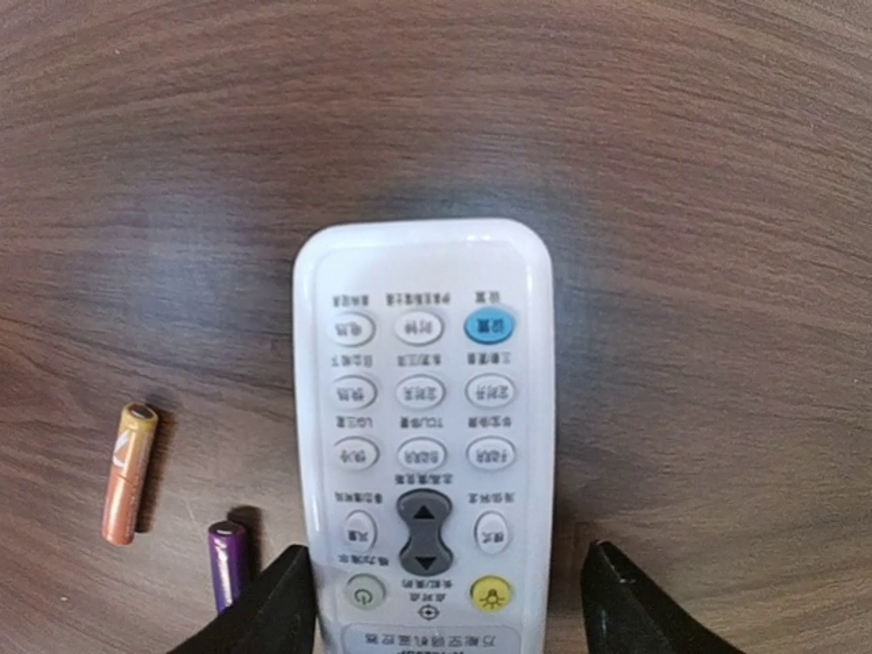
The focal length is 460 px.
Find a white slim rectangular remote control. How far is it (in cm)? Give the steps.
Position in the image: (425, 316)
Endpoints: (299, 436), (553, 436)
Span in pixels = 553 - 299 = 254 px
True span: about 4.7 cm
Distance = focal length * true span / span in pixels = 460 * 4.7 / 254 = 8.5 cm
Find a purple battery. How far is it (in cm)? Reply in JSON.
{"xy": [228, 538], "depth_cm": 9.9}
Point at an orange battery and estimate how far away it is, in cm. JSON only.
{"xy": [138, 425], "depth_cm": 10.0}
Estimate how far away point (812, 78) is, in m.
0.100
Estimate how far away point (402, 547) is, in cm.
8.0
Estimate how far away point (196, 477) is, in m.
0.108
